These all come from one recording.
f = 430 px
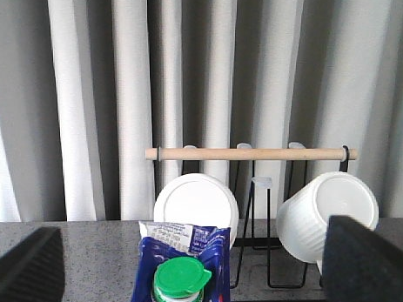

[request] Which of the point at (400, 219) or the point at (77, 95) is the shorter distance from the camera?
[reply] The point at (77, 95), by the look of it.
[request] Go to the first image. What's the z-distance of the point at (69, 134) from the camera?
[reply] 24.3 inches.
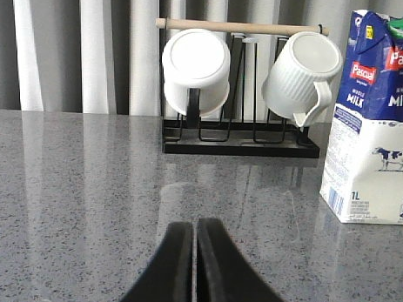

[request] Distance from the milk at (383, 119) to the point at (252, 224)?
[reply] Straight line: 6.2 inches.
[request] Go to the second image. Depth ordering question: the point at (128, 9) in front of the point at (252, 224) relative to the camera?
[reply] No
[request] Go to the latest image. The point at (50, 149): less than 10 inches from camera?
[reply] No
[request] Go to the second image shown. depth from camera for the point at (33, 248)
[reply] The depth is 14.4 inches.
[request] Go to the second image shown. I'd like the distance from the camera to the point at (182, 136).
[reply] Approximately 25.9 inches.
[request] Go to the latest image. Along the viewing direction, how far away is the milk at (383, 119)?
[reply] Around 15.4 inches.
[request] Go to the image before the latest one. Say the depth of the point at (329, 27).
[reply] Its depth is about 23.9 inches.
